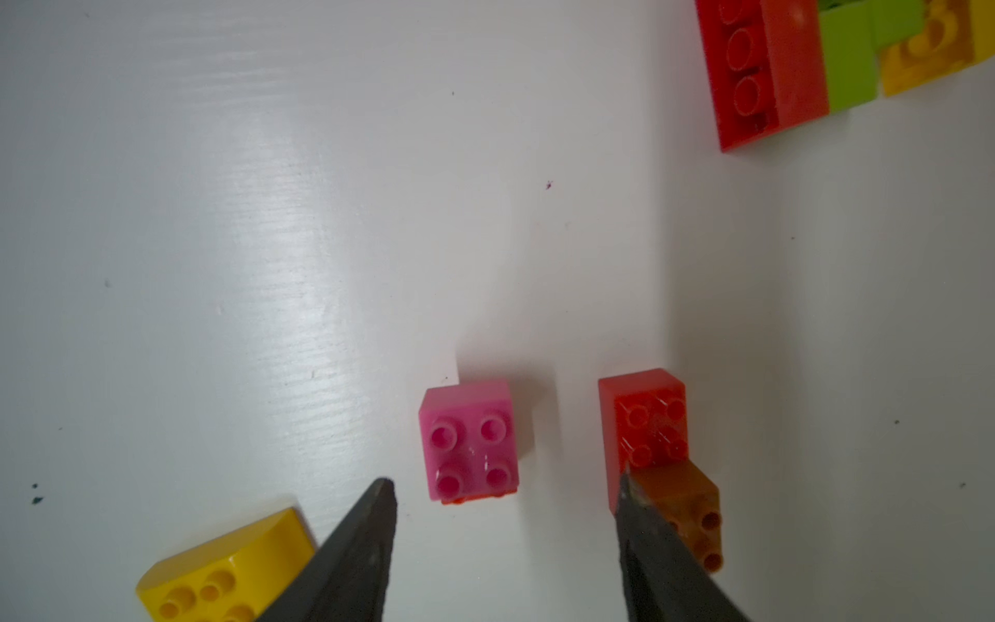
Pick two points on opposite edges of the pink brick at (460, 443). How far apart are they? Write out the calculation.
Real size ≈ 3.1 cm
Endpoints: (423, 448), (515, 436)
Size in pixels = √((515 - 423)² + (448 - 436)²) = 93 px
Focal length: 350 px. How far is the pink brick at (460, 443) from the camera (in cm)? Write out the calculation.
Depth = focal length · real size / size in pixels = 350 · 3.1 / 93 = 11.7 cm
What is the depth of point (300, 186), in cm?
13.2
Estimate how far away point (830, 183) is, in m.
0.157
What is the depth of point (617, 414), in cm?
14.0
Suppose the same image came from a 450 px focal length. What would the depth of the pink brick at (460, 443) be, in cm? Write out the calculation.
Depth = focal length · real size / size in pixels = 450 · 3.1 / 93 = 15.0 cm
